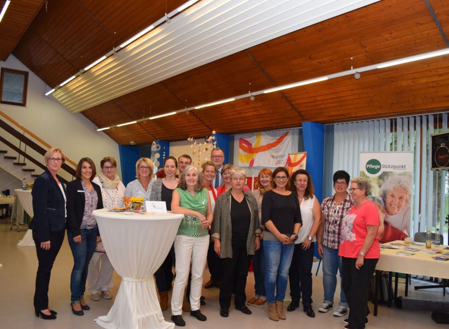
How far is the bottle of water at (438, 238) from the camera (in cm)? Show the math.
Edge pixels: (438, 229), (438, 245)
Physical size ≈ 21.1 cm
Size in the image = 245 − 229 = 16 px
Focal length ≈ 370 px
Distance = focal length × physical size ÷ size in the image = 370 × 21.1 ÷ 16 = 487.9 cm
